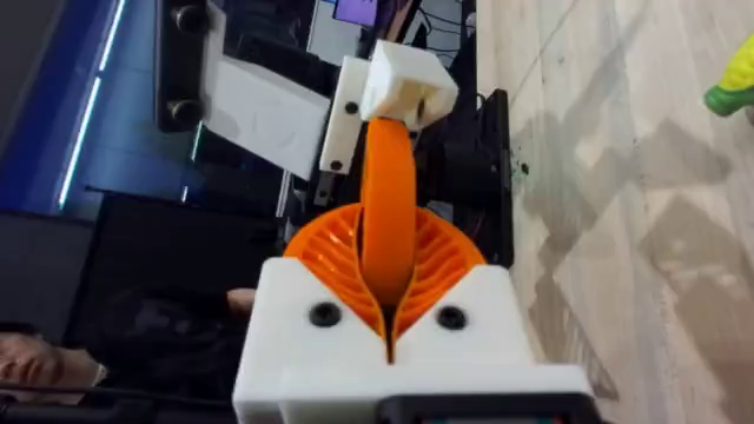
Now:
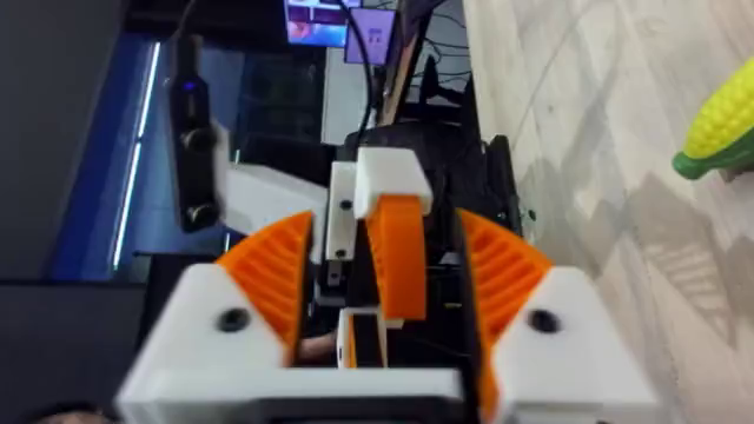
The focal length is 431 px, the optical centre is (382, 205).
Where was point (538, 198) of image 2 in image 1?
[534, 151]
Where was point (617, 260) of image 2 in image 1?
[617, 209]
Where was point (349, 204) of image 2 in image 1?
[355, 107]
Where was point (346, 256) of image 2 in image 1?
[342, 168]
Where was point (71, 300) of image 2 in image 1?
[10, 229]
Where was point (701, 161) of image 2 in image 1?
[739, 94]
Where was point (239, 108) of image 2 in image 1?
hidden
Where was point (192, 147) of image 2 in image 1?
[183, 26]
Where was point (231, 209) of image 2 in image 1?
[217, 109]
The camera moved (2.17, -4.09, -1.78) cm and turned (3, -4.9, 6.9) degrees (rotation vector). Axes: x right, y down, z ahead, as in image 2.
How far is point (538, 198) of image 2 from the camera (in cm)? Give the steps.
Match in image 1: (534, 151)
Lens distortion: small
Without the rotation = (534, 151) rotated by (-3, 4.9, -6.9) degrees = (569, 152)
Disparity in y = 152 − 198 = -46 px
Pixels from centre = 152 − 205 = -53 px
Depth = (focal length × move down − pixels from centre × move ahead) ÷ disparity = (431 × (-4.09) − (-53) × (-1.78)) ÷ (-46) = (-1762.79 − 94.34) ÷ (-46) = -1857.13 ÷ (-46) = 40.4 cm
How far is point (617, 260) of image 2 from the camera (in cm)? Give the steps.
Match in image 1: (617, 209)
Lens distortion: small
Without the rotation = (617, 209) rotated by (-3, 4.9, -6.9) degrees = (667, 200)
Disparity in y = 200 − 260 = -60 px
Pixels from centre = 200 − 205 = -5 px
Depth = (focal length × move down − pixels from centre × move ahead) ÷ disparity = (431 × (-4.09) − (-5) × (-1.78)) ÷ (-60) = (-1762.79 − 8.9) ÷ (-60) = -1771.69 ÷ (-60) = 29.5 cm
